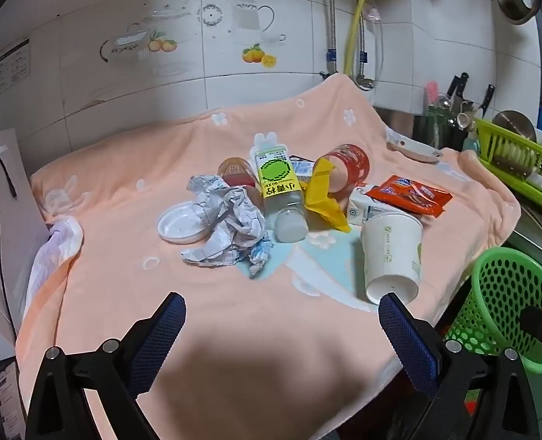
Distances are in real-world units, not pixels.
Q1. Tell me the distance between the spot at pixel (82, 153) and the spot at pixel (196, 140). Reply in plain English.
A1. The spot at pixel (82, 153) and the spot at pixel (196, 140) sit about 25.4 cm from each other.

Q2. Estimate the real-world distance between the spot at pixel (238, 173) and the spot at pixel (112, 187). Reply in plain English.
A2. A string stretched from the spot at pixel (238, 173) to the spot at pixel (112, 187) would measure 29.1 cm.

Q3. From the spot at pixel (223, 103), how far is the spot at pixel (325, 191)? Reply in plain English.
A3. As the crow flies, the spot at pixel (223, 103) to the spot at pixel (325, 191) is 37.4 cm.

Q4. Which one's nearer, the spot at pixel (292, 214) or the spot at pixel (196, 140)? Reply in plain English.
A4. Of the spot at pixel (292, 214) and the spot at pixel (196, 140), nearest the camera position is the spot at pixel (292, 214).

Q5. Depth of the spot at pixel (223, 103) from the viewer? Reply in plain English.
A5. Along the camera's viewing axis, the spot at pixel (223, 103) is 51.2 cm out.

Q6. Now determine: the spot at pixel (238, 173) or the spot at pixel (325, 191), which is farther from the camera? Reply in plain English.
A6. Looking at the spot at pixel (238, 173) and the spot at pixel (325, 191), the one further back is the spot at pixel (238, 173).

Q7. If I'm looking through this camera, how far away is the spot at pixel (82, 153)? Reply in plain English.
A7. The estimated depth of the spot at pixel (82, 153) from the camera is 35.8 cm.

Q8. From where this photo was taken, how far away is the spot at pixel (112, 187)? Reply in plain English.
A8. The z-distance from the camera to the spot at pixel (112, 187) is 41.6 cm.

